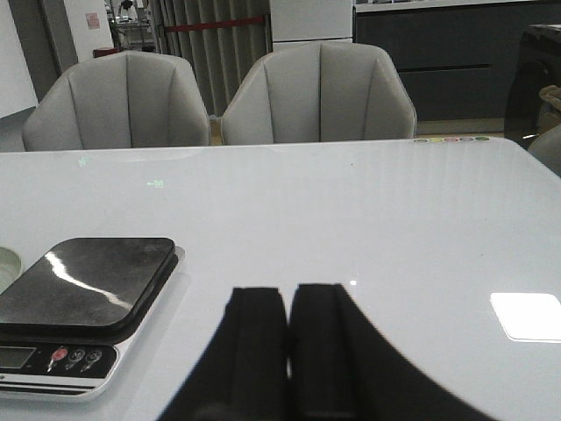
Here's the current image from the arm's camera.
For pixel (17, 300) versus pixel (323, 338), closer to the camera is pixel (323, 338).
For pixel (266, 74) versus pixel (498, 395), closer to the camera is pixel (498, 395).
For pixel (136, 358) versus pixel (369, 60), closer to the camera is pixel (136, 358).
